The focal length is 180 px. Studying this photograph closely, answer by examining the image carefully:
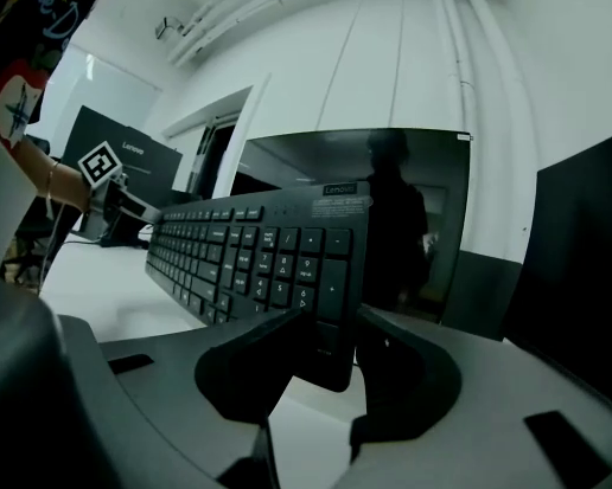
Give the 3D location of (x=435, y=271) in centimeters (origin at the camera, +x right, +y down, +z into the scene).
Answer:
(20.7, 4.9, 24.6)

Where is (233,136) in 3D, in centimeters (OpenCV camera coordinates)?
(-44.0, -61.2, 90.4)

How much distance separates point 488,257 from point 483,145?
36.7 centimetres

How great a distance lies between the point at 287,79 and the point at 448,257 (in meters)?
1.138

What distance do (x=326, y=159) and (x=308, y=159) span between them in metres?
0.049

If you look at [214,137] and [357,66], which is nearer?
[357,66]

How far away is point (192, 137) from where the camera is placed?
162.2 centimetres

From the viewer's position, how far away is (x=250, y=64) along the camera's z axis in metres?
0.981

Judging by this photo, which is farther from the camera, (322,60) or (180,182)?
(180,182)

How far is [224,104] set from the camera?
1170mm

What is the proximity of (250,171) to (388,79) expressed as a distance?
66.3 cm

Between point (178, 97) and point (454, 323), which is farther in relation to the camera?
point (178, 97)

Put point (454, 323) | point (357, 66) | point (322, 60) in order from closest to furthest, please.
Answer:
1. point (454, 323)
2. point (357, 66)
3. point (322, 60)

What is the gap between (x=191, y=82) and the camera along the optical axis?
1712 millimetres

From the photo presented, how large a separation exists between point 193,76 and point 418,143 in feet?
10.644

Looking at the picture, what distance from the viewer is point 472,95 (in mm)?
295

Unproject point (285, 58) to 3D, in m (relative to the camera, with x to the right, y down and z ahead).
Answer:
(-0.173, -1.173, 0.793)

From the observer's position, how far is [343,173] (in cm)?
34.0

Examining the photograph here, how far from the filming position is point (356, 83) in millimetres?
566

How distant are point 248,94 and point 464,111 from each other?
1304 millimetres

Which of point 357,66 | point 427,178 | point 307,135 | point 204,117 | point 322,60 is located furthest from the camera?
point 204,117

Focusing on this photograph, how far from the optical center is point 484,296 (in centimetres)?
26.6

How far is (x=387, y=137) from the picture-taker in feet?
0.944
